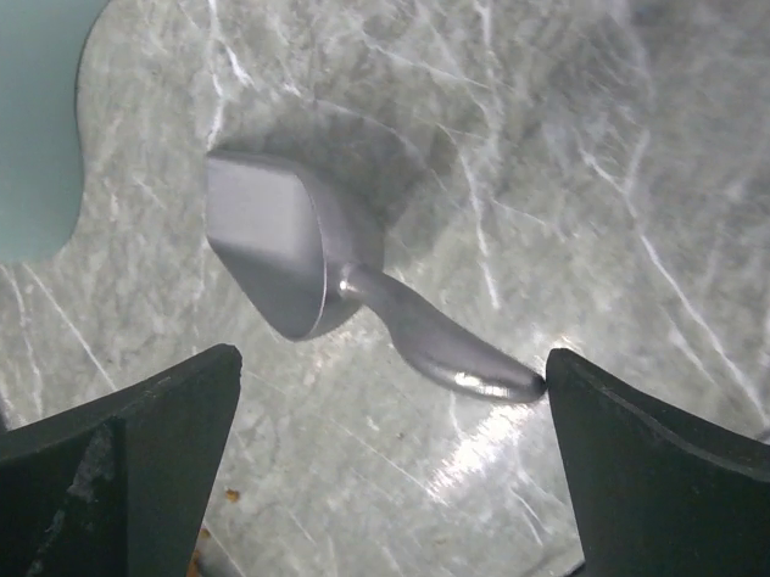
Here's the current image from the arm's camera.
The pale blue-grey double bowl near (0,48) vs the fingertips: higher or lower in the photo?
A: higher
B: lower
A
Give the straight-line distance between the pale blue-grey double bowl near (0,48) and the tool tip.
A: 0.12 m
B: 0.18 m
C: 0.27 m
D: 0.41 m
C
